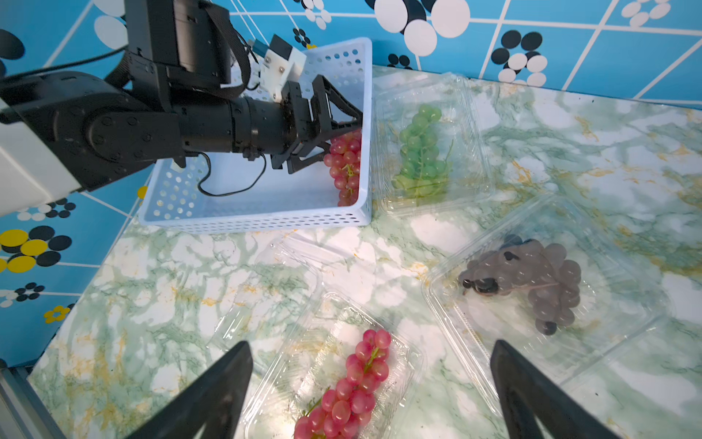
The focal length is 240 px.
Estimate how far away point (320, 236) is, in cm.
36.2
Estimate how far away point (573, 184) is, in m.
0.31
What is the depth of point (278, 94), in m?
0.30
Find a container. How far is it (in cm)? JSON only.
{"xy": [598, 304], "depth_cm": 26.0}
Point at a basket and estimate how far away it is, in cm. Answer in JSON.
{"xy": [289, 200], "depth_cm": 39.4}
